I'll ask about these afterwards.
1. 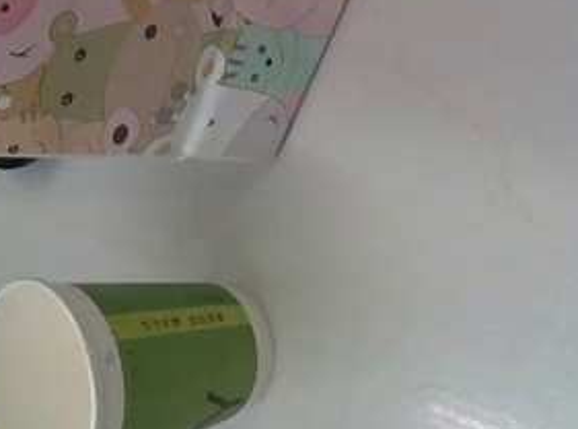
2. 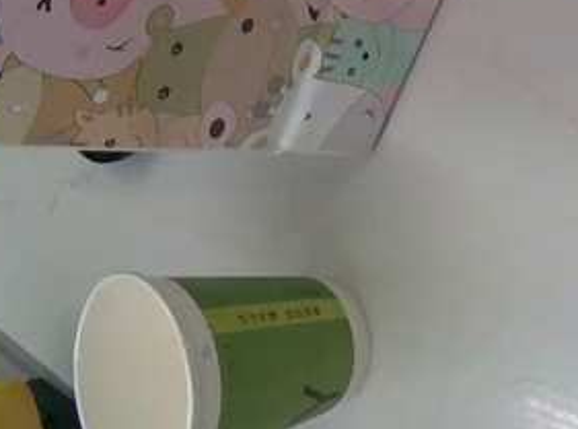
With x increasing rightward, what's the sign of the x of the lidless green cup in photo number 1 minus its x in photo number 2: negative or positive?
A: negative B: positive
A
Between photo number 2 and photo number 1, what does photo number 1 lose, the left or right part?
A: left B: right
A
